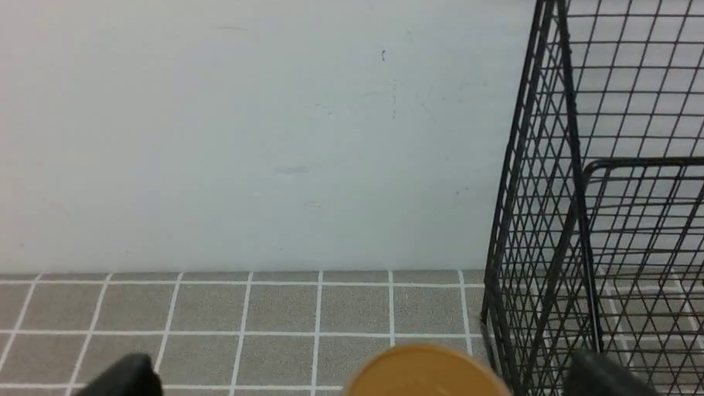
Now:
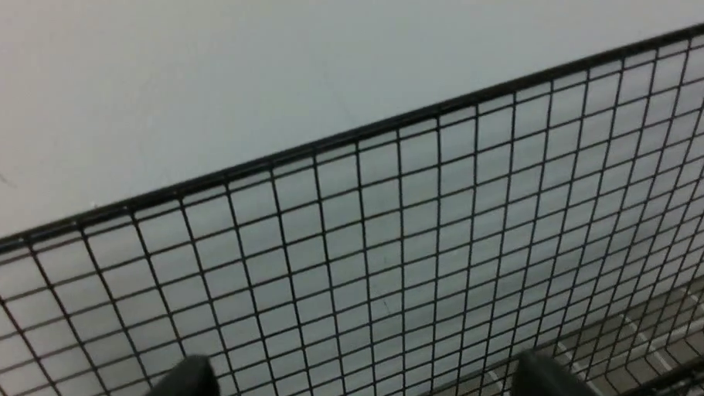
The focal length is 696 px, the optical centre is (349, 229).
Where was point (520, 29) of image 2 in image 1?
out of view
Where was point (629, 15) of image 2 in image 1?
out of view
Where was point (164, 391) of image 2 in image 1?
on the gripper
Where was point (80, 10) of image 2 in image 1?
out of view
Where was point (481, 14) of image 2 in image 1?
out of view
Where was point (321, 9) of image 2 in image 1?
out of view
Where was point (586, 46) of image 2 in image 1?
out of view
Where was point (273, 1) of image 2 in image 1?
out of view
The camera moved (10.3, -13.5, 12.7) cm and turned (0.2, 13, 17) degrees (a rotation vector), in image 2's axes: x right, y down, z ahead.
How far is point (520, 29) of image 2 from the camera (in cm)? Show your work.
Match in image 1: out of view, so can't triangulate
Depth ≈ 51.0 cm
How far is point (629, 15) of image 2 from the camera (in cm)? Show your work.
Match in image 1: out of view, so can't triangulate
Depth ≈ 53.8 cm
